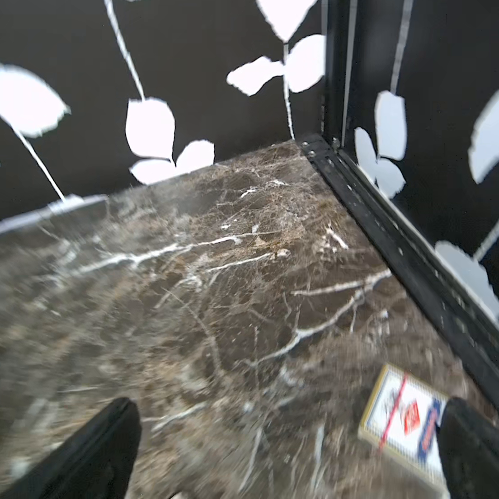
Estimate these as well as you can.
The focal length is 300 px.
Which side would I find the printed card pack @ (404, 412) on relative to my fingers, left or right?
Right
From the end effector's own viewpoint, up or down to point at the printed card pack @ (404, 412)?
Down
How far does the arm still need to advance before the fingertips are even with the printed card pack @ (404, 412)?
Roughly 9.7 cm
